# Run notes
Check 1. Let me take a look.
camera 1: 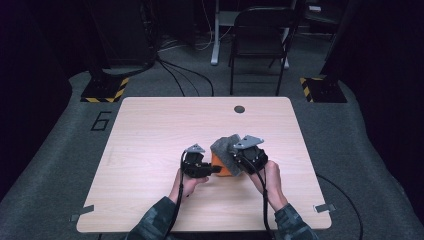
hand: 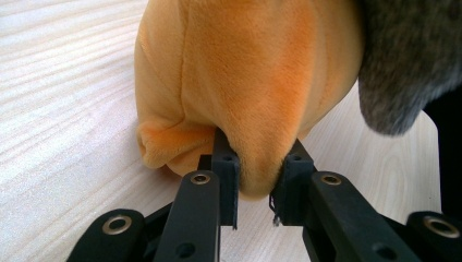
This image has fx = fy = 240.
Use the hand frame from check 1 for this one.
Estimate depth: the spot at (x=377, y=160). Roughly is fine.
Approximately 244 mm.

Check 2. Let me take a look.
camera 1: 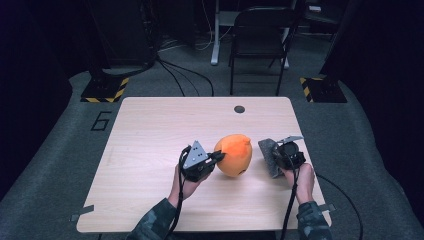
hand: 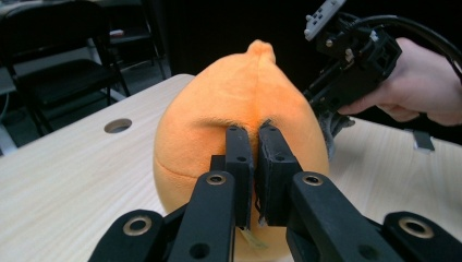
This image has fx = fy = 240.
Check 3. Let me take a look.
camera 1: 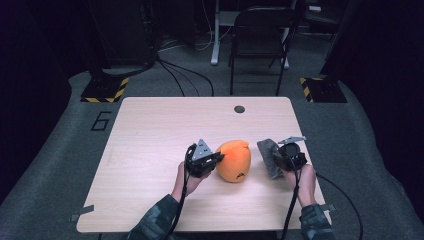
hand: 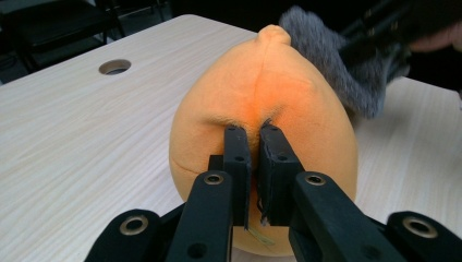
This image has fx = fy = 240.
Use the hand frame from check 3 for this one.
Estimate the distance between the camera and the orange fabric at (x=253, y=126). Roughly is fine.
Approximately 105 mm.

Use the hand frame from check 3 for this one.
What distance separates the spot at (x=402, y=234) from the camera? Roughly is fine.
Roughly 54 mm from the viewpoint.

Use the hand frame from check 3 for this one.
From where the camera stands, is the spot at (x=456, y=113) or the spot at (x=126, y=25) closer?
The spot at (x=456, y=113) is in front.

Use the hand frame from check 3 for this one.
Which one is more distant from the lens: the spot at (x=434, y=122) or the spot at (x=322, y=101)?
It would be the spot at (x=434, y=122).

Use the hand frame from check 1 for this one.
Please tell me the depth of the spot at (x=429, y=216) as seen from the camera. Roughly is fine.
About 59 mm from the camera.

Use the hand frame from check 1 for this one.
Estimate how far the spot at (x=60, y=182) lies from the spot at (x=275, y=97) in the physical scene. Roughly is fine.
112 mm

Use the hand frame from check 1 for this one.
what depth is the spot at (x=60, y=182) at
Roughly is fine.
Somewhere near 116 mm.

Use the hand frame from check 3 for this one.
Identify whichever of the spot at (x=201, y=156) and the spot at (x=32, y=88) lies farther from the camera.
The spot at (x=32, y=88) is the farther one.

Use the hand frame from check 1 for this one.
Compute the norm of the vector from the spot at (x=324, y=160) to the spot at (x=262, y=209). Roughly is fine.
roughly 85 mm

